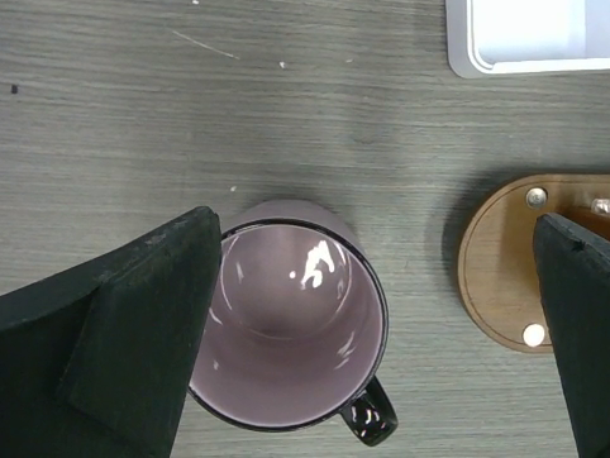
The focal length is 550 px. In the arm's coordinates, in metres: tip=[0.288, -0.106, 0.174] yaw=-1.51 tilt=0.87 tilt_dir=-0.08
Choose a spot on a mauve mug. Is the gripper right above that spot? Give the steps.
Mauve mug: pixel (296, 321)
Going straight down, the gripper lands at: (333, 187)
Gap right in the image ≈ -0.020 m
Gap up in the image ≈ -0.073 m
Image right, in the arm's axes = (cos(yaw), sin(yaw)) = (cos(-1.51), sin(-1.51)) = (0.061, -0.998)
Image up, in the arm's axes = (-sin(yaw), cos(yaw)) = (0.998, 0.061)
Move = gap right × image right + gap up × image up = -0.020 × (0.061, -0.998) + (-0.073) × (0.998, 0.061) = (-0.074, 0.016) m
Goal = tip + move = (0.288, -0.106) + (-0.074, 0.016) = (0.214, -0.090) m
Distance to move = √((-0.074)² + 0.016²) = 0.076 m
Lined up (within 0.02 m)? 0.076 ≥ 0.02, so no
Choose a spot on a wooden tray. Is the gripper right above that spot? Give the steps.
Wooden tray: pixel (497, 275)
Going straight down, the gripper lands at: (333, 187)
Gap right in the image ≈ 0.086 m
Gap up in the image ≈ -0.047 m
Image right, in the arm's axes = (cos(yaw), sin(yaw)) = (cos(-1.51), sin(-1.51)) = (0.061, -0.998)
Image up, in the arm's axes = (-sin(yaw), cos(yaw)) = (0.998, 0.061)
Move = gap right × image right + gap up × image up = 0.086 × (0.061, -0.998) + (-0.047) × (0.998, 0.061) = (-0.042, -0.089) m
Goal = tip + move = (0.288, -0.106) + (-0.042, -0.089) = (0.246, -0.195) m
Distance to move = √((-0.042)² + (-0.089)²) = 0.098 m
Lined up (within 0.02 m)? 0.098 ≥ 0.02, so no
